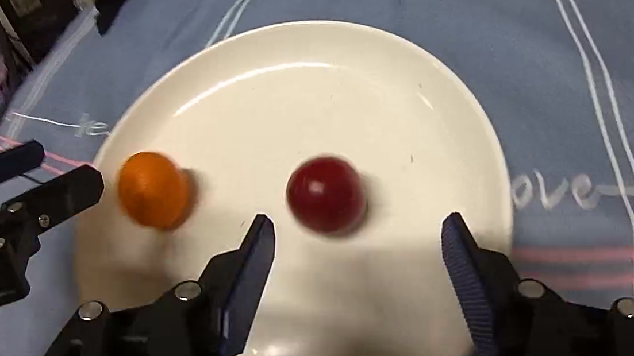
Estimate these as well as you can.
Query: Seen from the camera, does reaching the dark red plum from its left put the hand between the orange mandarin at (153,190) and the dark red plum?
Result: yes
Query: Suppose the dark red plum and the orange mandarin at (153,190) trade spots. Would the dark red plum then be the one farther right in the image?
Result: no
